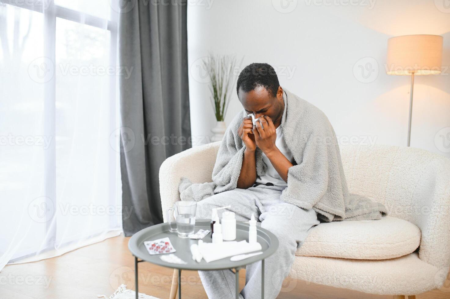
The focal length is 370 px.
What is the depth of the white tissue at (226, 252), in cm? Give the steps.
Edge pixels: (202, 256), (259, 243)
Real span ≈ 17.1 cm
Span in pixels = √((259 − 202)² + (256 − 243)²) = 58 px
Depth = focal length × real span ÷ span in pixels = 370 × 17.1 ÷ 58 = 109.1 cm
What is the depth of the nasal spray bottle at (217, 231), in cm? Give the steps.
Edge pixels: (216, 216), (218, 243)
Real span ≈ 8.2 cm
Span in pixels = √((218 − 216)² + (243 − 216)²) = 27 px
Depth = focal length × real span ÷ span in pixels = 370 × 8.2 ÷ 27 = 112.4 cm
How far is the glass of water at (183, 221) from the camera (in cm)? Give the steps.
Edge pixels: (181, 200), (181, 237)
Real span ≈ 12.0 cm
Span in pixels = 237 − 200 = 37 px
Depth = focal length × real span ÷ span in pixels = 370 × 12.0 ÷ 37 = 120.0 cm
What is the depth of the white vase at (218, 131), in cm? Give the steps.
Edge pixels: (218, 121), (218, 141)
Real span ≈ 15.9 cm
Span in pixels = 141 − 121 = 20 px
Depth = focal length × real span ÷ span in pixels = 370 × 15.9 ÷ 20 = 294.1 cm
